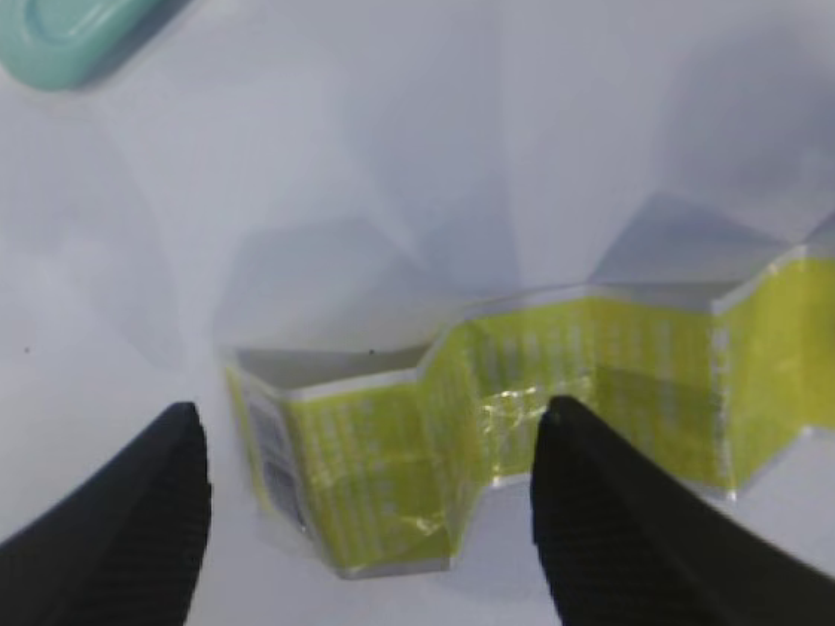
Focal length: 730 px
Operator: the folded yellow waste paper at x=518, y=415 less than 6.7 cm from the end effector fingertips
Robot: yes
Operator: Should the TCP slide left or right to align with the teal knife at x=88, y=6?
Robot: left
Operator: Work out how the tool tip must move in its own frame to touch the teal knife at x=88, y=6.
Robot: left by 4.0 cm, up by 6.4 cm and forward by 1.4 cm
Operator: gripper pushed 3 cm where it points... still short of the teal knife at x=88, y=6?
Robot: no
